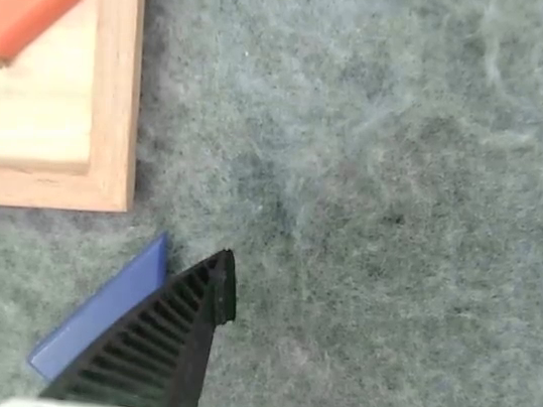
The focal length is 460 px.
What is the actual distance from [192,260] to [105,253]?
2.5cm

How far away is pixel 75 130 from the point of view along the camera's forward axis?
125 mm

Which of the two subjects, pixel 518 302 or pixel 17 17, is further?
pixel 518 302

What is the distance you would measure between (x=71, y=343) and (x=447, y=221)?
0.114m

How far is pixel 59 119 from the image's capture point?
0.407 feet

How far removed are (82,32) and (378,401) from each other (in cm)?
13.8

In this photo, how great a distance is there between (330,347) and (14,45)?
0.123m

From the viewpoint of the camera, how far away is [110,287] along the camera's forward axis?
0.411ft

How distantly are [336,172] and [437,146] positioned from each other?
0.031 metres

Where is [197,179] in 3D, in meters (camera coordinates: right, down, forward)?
(-0.022, -0.007, 0.133)

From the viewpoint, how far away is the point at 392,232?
0.459 ft

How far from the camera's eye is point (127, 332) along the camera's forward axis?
0.299ft

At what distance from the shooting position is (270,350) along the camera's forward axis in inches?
5.45

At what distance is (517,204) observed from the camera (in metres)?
0.144

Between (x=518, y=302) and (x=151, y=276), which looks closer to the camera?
(x=151, y=276)

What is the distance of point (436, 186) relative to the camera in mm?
140

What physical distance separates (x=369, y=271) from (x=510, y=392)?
6.0cm

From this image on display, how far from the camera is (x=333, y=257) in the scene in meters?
0.138

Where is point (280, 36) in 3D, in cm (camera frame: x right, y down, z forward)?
(0.3, -4.9, 13.2)

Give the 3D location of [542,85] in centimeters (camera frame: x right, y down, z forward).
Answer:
(8.2, -3.6, 14.1)
